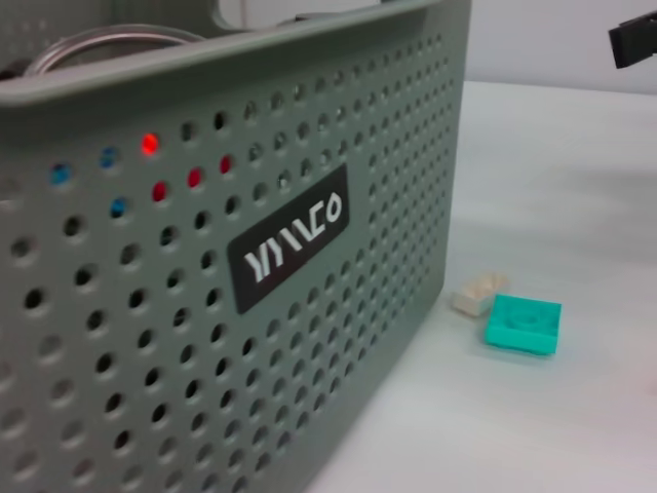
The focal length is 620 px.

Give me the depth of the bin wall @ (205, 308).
Roughly 15.1 cm
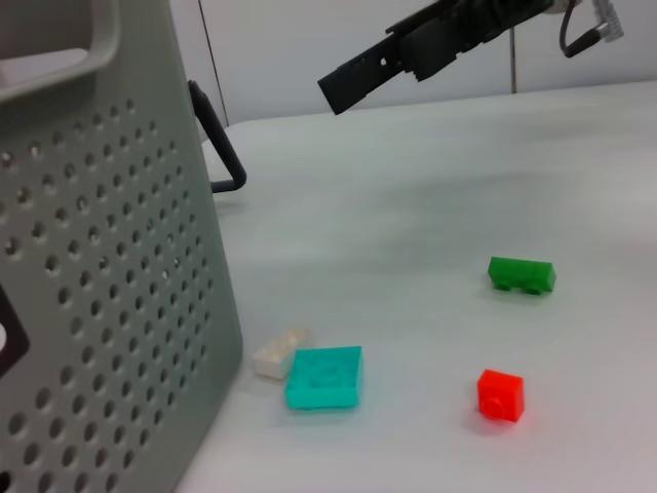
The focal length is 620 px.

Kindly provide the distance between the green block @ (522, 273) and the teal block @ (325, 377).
Roughly 12.5 cm
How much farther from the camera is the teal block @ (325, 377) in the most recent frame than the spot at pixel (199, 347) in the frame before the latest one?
12.6 cm
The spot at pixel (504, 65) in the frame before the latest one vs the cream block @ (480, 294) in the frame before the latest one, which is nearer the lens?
The cream block @ (480, 294) in the frame before the latest one
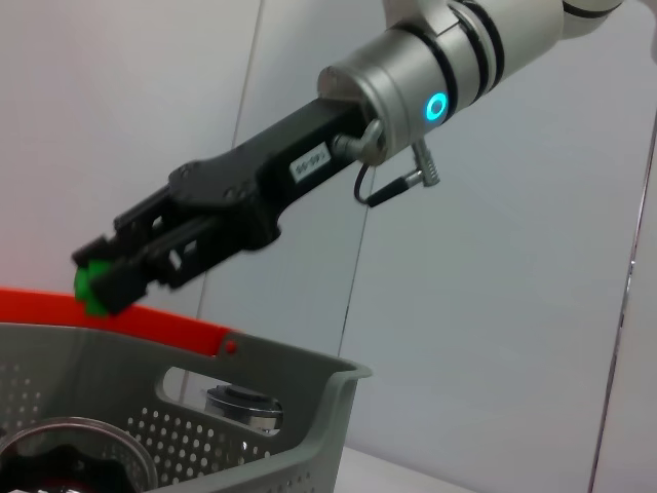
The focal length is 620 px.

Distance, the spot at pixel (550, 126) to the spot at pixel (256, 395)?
Roughly 60.0 cm
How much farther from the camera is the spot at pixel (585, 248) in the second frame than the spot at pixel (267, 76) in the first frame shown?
22.1 cm
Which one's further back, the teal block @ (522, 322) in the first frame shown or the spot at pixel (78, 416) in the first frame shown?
The teal block @ (522, 322) in the first frame shown
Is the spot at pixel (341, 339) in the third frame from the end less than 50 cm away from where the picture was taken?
Yes
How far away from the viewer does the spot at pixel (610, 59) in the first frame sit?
Roughly 77.8 cm
